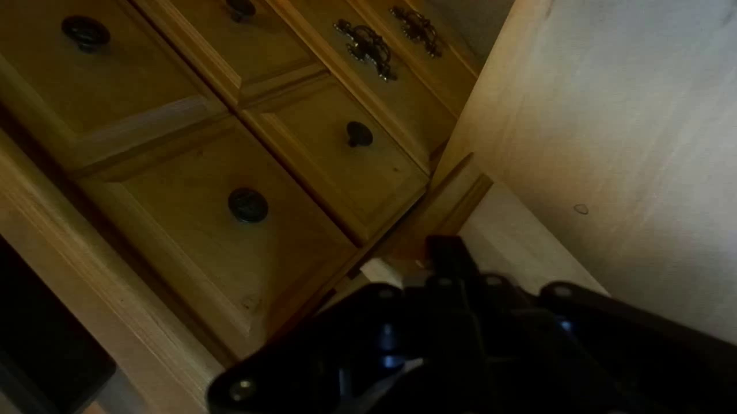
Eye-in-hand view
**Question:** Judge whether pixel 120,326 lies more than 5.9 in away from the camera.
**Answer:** yes

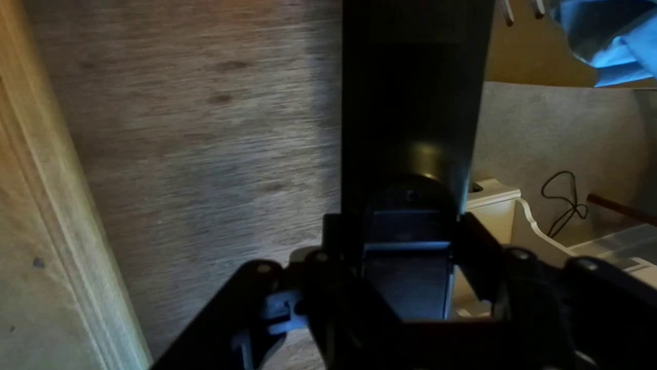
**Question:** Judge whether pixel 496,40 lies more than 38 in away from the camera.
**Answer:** no

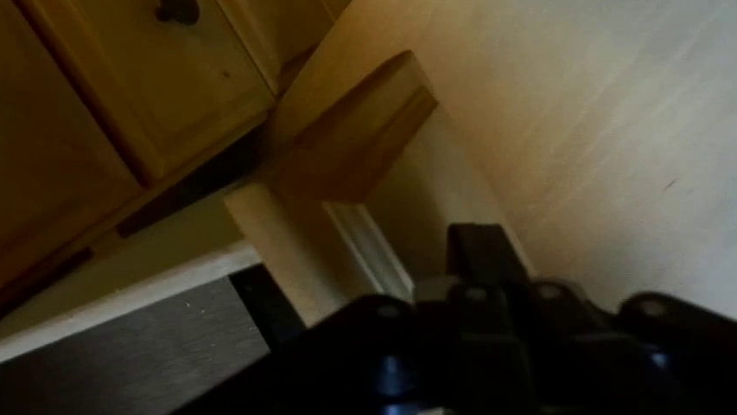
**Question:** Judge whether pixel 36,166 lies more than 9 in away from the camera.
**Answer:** yes

